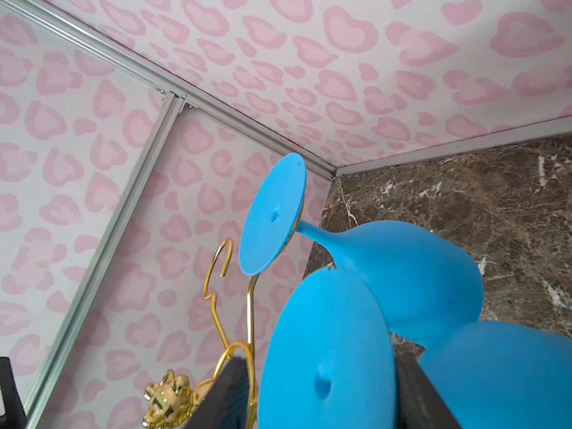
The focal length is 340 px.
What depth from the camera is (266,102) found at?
0.656m

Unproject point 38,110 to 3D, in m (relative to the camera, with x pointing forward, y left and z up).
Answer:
(0.632, 0.439, 0.178)

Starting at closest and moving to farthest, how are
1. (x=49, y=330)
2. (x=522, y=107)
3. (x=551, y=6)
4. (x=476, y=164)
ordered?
(x=551, y=6) < (x=522, y=107) < (x=476, y=164) < (x=49, y=330)

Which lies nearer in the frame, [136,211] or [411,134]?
[411,134]

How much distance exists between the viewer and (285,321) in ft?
0.487

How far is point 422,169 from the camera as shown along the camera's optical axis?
0.544 meters

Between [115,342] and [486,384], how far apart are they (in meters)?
0.704

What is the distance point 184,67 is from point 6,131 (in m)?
0.315

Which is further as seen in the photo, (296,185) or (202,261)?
(202,261)

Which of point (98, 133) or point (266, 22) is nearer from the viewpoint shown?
point (266, 22)

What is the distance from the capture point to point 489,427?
0.133 metres

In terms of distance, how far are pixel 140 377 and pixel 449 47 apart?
2.482 ft

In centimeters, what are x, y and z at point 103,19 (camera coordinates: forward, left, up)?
(59.4, 31.7, 32.3)

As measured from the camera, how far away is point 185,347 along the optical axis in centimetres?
74.6

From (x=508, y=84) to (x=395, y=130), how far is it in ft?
0.690

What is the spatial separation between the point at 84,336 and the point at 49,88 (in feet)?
1.407

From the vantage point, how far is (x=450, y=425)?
68mm

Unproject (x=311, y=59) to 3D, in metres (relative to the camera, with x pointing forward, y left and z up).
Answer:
(0.477, -0.039, 0.216)

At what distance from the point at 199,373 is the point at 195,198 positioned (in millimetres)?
347

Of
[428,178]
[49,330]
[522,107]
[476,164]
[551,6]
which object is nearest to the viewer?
[551,6]

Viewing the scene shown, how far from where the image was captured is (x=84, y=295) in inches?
25.52

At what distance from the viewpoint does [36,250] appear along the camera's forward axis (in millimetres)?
640

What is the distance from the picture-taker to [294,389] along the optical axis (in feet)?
0.423
